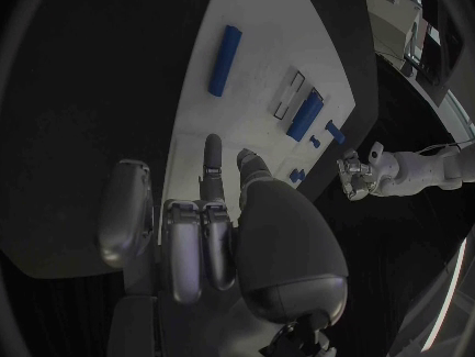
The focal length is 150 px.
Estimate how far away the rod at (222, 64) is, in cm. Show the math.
Actual size: about 5.1 cm
Endpoints: (212, 94), (235, 27)
Size in the image = sqrt((235 - 212)^2 + (94 - 27)^2) = 71 px
Depth = focal length * actual size / size in the image = 150 * 5.1 / 71 = 10.8 cm
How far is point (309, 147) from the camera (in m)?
0.294
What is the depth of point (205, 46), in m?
0.104
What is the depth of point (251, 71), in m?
0.138
